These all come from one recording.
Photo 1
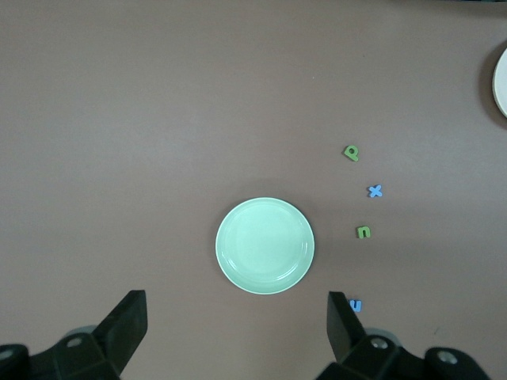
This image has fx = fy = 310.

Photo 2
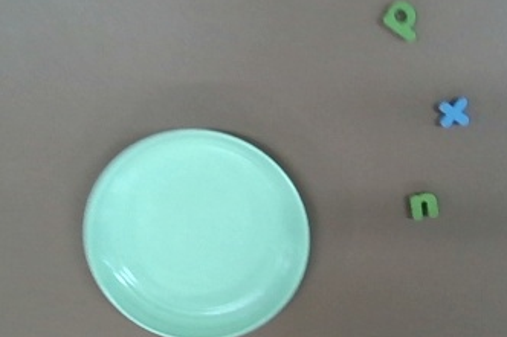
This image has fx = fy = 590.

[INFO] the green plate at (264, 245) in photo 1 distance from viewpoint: 64 cm.
